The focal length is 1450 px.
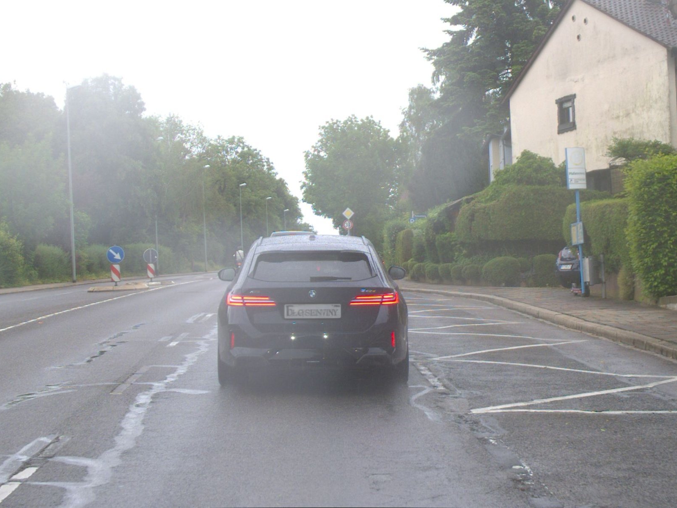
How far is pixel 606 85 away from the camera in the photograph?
47.8 metres

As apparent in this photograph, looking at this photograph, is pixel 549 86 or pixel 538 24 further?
pixel 538 24

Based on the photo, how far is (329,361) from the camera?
13151 mm

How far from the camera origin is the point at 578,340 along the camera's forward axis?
20.8 meters

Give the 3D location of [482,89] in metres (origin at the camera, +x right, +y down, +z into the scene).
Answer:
(5.99, -6.78, 60.34)

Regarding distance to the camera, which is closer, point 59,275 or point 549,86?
point 549,86

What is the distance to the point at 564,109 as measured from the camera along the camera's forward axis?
5016cm

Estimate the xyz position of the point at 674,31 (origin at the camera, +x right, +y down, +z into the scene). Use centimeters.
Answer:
(1065, -700, 4597)

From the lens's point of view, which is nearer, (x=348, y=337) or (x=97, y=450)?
(x=97, y=450)

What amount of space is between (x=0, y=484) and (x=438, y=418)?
5.16 m

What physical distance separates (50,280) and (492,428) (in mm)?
64502

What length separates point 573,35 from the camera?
49589 millimetres

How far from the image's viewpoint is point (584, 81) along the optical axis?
4899 cm

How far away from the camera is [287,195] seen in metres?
13.2

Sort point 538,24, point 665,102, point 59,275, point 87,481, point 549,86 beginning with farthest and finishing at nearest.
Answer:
point 59,275, point 538,24, point 549,86, point 665,102, point 87,481

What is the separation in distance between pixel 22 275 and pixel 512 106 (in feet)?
76.9

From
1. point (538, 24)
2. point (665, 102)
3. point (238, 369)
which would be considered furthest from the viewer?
point (538, 24)

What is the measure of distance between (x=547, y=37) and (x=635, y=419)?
48.7 metres

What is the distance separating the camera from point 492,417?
11817mm

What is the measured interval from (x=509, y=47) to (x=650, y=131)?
16280 millimetres

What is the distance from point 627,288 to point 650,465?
21946mm

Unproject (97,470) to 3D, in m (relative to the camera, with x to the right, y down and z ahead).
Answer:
(-1.57, 1.40, 9.44)

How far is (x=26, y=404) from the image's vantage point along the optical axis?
13405 millimetres
